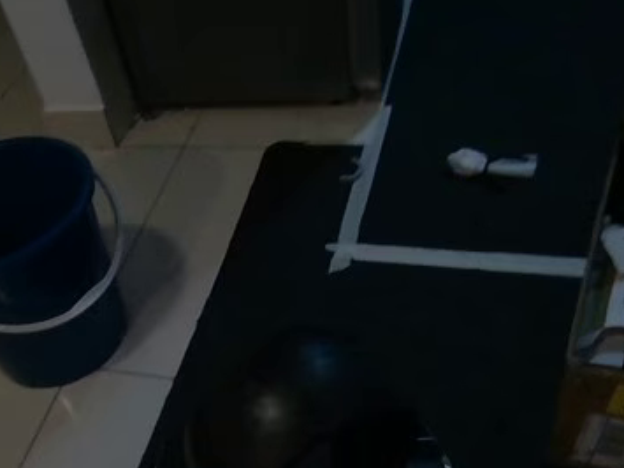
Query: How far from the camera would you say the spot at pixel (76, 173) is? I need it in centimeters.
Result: 85.5 centimeters.
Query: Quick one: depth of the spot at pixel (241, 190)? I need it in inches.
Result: 44.9 inches.
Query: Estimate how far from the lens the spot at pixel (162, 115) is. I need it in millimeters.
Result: 1337 millimeters.
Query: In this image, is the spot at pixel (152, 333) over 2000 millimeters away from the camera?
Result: No.
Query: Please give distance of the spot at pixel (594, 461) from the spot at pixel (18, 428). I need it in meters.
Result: 0.664 meters.
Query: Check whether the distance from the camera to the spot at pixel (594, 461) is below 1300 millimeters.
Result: Yes.
